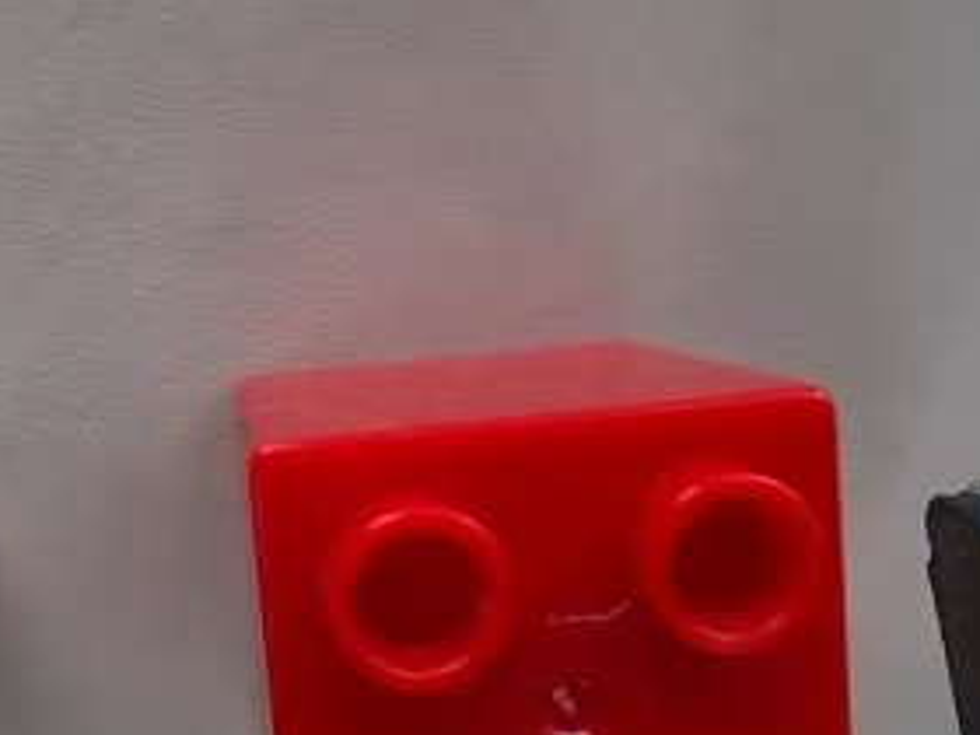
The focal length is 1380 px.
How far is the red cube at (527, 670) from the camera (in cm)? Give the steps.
Real span: about 3.6 cm
Edge pixels: (270, 697), (844, 638)
Apparent span = sqrt((844 - 270)^2 + (697 - 638)^2) = 577 px
Distance from the camera = focal length * real span / apparent span = 1380 * 3.6 / 577 = 8.6 cm
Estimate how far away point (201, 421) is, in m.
0.105
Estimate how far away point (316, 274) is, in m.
0.105
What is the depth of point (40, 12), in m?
0.098
